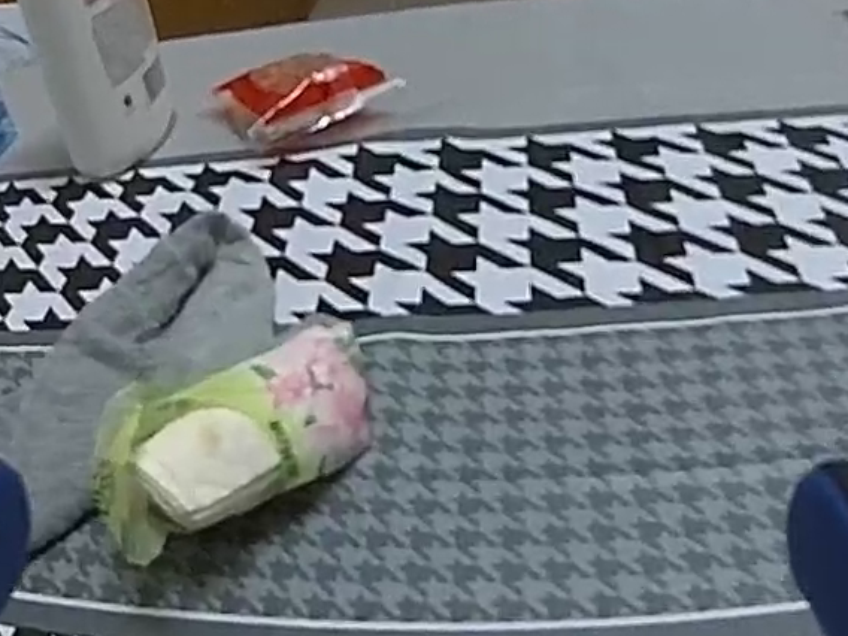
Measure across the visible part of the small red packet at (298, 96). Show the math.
Actual size ≈ 7.3 cm
Endpoints: (230, 119), (380, 69)
Apparent size = √((380 - 230)² + (119 - 69)²) = 158 px
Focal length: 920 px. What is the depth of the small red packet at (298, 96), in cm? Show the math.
Distance = focal length × actual size / apparent size = 920 × 7.3 / 158 = 42.5 cm
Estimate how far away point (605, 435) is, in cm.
23.9
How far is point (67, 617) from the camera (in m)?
0.208
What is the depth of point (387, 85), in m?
0.415
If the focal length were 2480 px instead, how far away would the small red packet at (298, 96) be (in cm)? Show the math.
Distance = focal length × actual size / apparent size = 2480 × 7.3 / 158 = 114.6 cm
